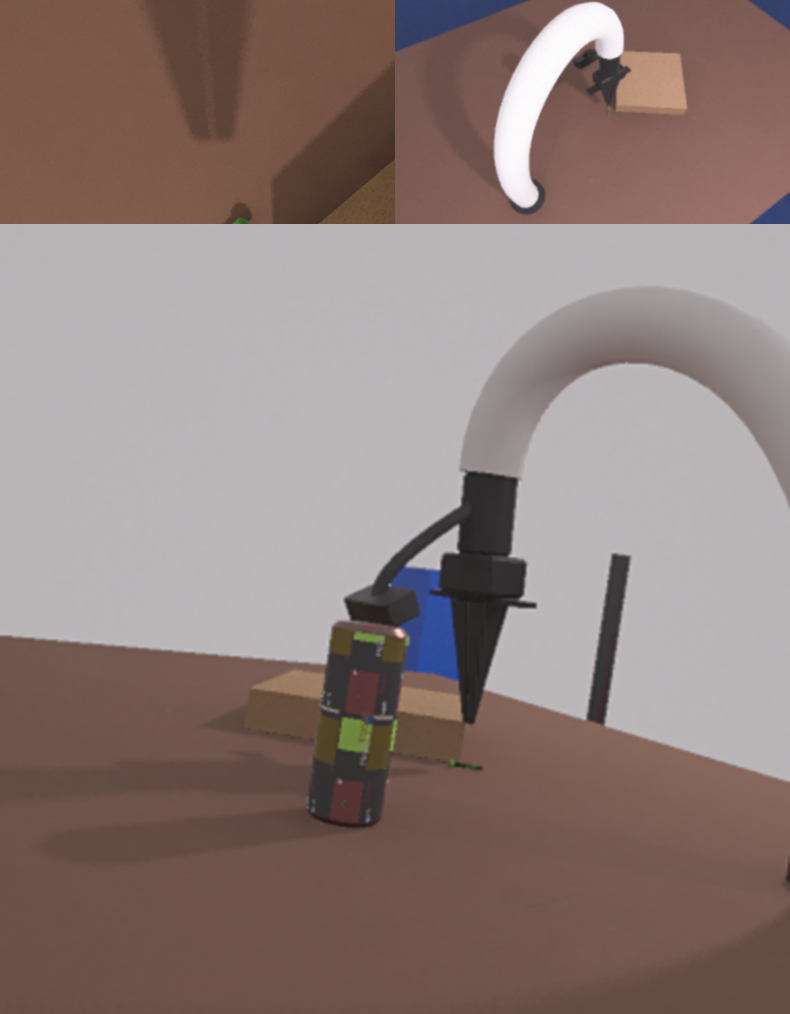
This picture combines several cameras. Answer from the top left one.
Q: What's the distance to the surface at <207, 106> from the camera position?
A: Approx. 14.1 cm.
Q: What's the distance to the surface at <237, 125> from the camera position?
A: Approx. 14.3 cm.
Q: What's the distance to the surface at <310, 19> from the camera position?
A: Approx. 12.8 cm.
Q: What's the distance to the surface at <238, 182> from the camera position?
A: Approx. 15.2 cm.
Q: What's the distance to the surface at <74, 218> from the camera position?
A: Approx. 16.3 cm.
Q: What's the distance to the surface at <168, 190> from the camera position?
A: Approx. 15.5 cm.
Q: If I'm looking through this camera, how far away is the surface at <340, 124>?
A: Approx. 14.1 cm.
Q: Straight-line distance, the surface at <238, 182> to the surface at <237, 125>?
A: Approx. 2.3 cm.
